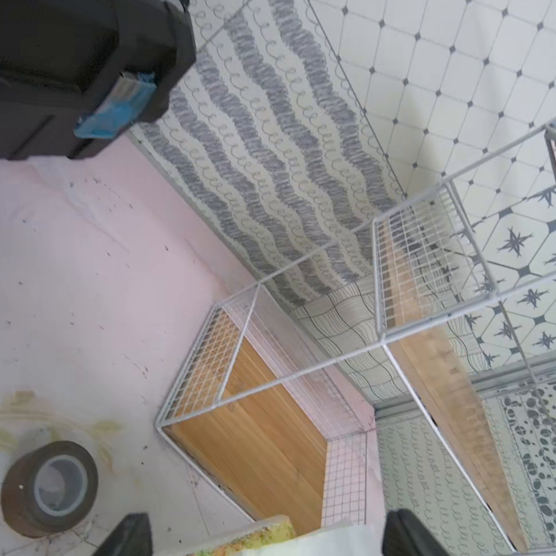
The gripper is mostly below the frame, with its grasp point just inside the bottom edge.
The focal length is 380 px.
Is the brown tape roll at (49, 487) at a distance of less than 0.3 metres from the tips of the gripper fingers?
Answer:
Yes
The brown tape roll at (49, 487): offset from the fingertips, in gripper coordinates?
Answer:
Left 0.150 metres; down 0.129 metres; forward 0.123 metres
